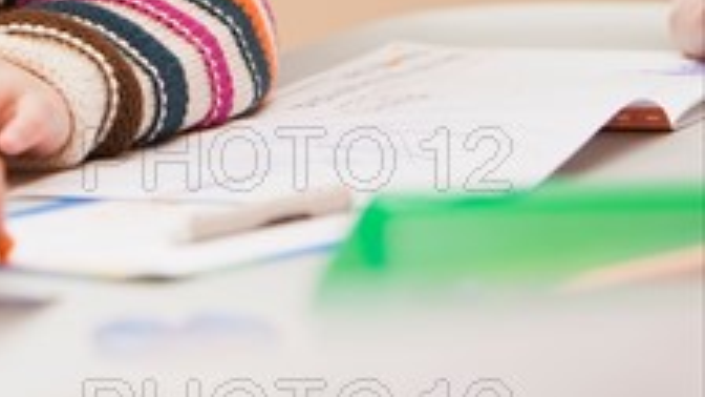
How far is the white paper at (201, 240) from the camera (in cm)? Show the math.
Edges: (10, 229), (348, 229)
Actual span: about 10.4 cm
Span in pixels = 348 - 10 = 338 px
Focal length: about 6110 px
Distance = focal length * actual span / span in pixels = 6110 * 10.4 / 338 = 188.0 cm
